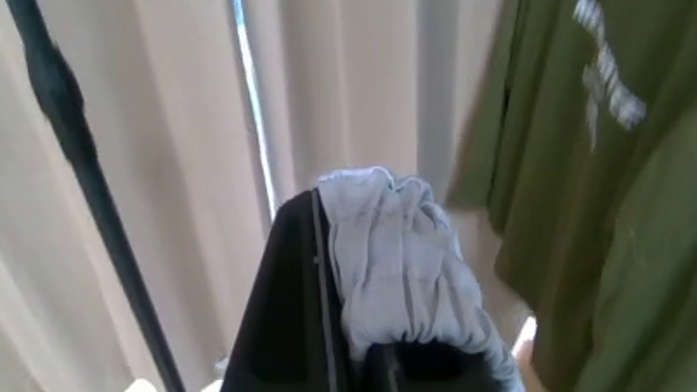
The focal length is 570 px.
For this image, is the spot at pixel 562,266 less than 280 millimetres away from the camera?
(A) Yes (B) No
B
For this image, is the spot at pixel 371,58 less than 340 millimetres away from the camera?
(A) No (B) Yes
A
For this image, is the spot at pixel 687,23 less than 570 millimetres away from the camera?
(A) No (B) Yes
B
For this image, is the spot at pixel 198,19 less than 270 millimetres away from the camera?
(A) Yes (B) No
B
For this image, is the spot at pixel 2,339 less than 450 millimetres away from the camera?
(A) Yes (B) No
B
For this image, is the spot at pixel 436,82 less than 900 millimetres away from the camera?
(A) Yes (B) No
A
